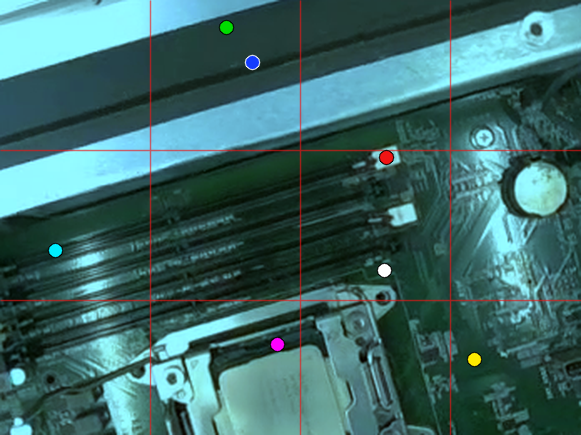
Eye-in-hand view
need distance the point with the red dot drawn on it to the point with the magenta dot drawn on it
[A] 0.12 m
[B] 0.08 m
[B]
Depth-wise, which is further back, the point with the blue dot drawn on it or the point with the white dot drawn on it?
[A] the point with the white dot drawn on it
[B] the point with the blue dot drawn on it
[A]
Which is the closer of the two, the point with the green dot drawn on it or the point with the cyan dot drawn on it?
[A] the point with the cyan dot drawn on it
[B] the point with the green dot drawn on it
[B]
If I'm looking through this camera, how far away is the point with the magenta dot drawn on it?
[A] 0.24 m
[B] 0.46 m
[A]
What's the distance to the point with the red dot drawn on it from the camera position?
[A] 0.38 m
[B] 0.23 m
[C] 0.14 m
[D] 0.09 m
[B]
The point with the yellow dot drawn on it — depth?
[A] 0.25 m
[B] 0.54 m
[A]
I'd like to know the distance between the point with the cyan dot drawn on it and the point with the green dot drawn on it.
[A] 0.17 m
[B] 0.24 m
[A]
